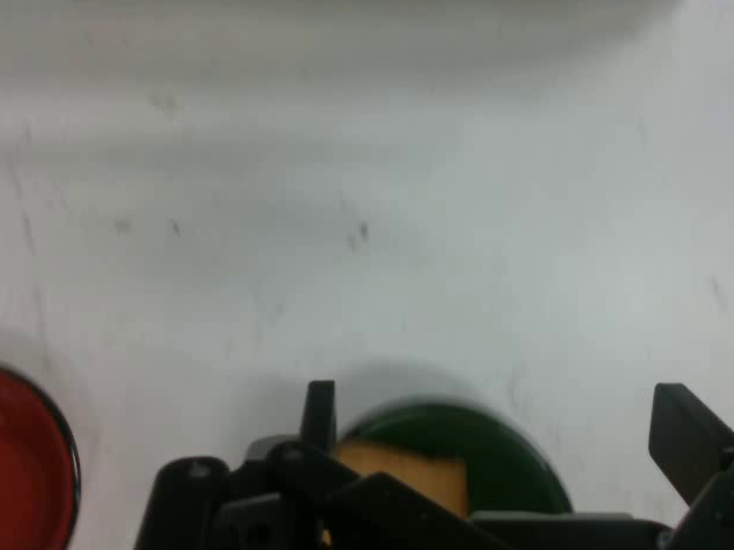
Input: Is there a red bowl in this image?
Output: Yes
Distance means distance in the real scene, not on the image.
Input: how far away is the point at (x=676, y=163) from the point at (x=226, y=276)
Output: Approximately 31.8 centimetres
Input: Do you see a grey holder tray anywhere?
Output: No
